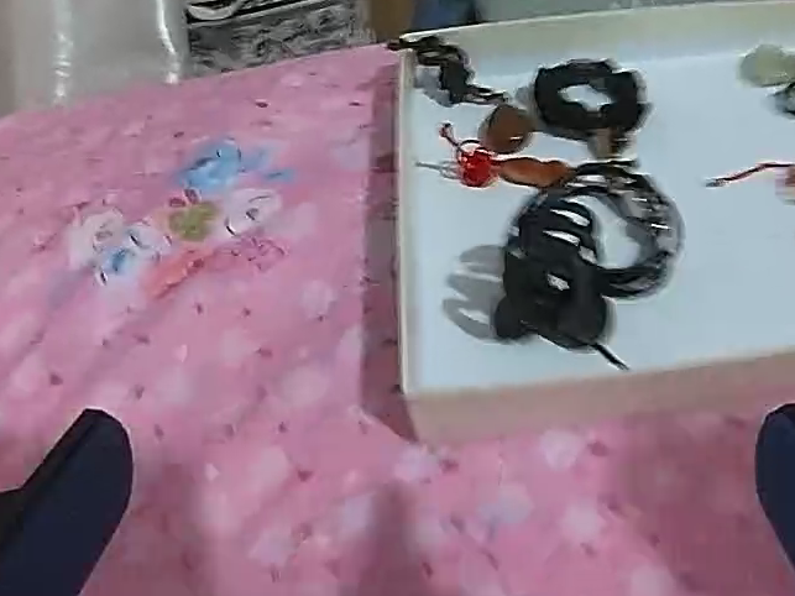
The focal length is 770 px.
[request] Tell me how far into the scene the white tray sits, measured from the camera.
[reply] 28.8 centimetres
[request] Tell me how far into the scene the black scrunchie at (607, 126) sits, measured from the camera.
[reply] 37.7 centimetres
[request] Tell me how wide the black scrunchie at (607, 126) is.
[reply] 6.1 centimetres
[request] In the actual world, the black scrunchie at (607, 126) is how far from the white tray at (744, 328)?
[reply] 13.2 centimetres
